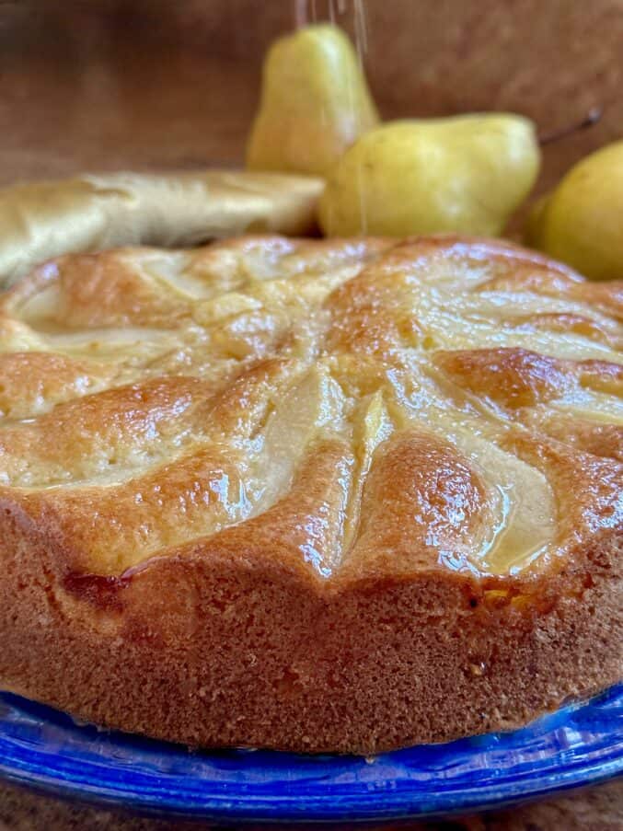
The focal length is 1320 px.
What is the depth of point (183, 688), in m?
0.34
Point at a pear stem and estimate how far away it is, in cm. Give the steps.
Position in the image: (572, 128)
Edges: (539, 144), (602, 111)
Apparent size = sqrt((602 - 539)^2 + (144 - 111)^2) = 71 px
Real size ≈ 3.0 cm
Depth = focal length * real size / apparent size = 1320 * 3.0 / 71 = 55.8 cm
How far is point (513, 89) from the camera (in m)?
0.67
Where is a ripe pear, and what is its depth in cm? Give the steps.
Position in the image: (433, 178)
Edges: (321, 201), (538, 154)
Apparent size = sqrt((538 - 321)^2 + (201 - 154)^2) = 222 px
Real size ≈ 8.7 cm
Depth = focal length * real size / apparent size = 1320 * 8.7 / 222 = 51.7 cm
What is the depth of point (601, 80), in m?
0.64
